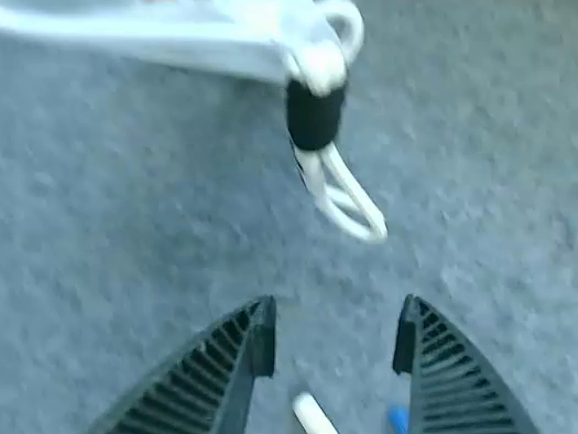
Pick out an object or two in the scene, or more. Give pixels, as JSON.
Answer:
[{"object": "black sleeve", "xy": [313, 116]}]

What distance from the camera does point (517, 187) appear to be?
0.274 m

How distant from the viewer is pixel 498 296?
25.3cm

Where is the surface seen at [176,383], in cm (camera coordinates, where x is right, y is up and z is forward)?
(-2.1, -3.2, 9.6)

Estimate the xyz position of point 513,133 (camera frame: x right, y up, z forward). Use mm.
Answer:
(132, 49, 287)

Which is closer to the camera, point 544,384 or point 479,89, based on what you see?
point 544,384

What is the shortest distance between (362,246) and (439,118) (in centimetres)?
9.4

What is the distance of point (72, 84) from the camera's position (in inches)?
12.92

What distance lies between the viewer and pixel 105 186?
0.297 meters

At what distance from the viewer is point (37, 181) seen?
0.993 ft

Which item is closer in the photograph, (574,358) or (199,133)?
(574,358)

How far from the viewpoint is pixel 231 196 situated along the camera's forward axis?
28.7cm

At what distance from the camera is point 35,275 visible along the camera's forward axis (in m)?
0.280

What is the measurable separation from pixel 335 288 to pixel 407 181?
7.5 cm

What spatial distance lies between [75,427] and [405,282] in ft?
0.589

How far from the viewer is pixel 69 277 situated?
0.278 metres

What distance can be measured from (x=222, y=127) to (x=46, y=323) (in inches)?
5.72
